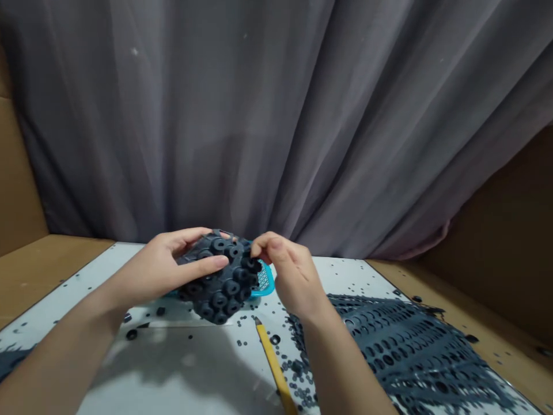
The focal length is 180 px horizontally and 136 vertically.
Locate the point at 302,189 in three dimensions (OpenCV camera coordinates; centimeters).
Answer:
(5.6, -5.6, 43.1)

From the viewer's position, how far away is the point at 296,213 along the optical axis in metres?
0.469

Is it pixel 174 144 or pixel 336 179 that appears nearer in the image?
pixel 174 144

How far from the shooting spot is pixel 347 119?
364 millimetres

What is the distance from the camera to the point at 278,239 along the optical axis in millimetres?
175

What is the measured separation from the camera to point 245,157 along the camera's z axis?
0.375 metres

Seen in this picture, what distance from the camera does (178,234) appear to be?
0.168m

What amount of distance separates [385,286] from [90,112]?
86.5 centimetres

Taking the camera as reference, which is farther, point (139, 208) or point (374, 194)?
point (374, 194)

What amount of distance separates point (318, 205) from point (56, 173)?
0.663 m

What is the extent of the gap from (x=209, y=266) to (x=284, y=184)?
324mm

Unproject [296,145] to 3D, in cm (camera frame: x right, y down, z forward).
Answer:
(3.9, -17.1, 38.4)

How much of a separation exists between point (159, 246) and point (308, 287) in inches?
5.68

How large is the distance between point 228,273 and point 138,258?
8.9cm

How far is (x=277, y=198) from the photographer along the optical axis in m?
0.466

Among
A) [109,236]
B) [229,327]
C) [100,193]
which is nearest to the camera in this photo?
[229,327]

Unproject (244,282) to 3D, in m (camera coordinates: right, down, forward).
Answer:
(-0.034, 0.103, 0.187)

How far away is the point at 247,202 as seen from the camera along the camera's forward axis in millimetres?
443

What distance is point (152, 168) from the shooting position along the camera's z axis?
34.7 centimetres

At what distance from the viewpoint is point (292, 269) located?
171 mm

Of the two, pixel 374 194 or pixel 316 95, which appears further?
pixel 374 194

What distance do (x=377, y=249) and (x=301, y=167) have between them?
47.2cm

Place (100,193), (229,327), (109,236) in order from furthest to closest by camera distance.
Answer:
(109,236)
(100,193)
(229,327)
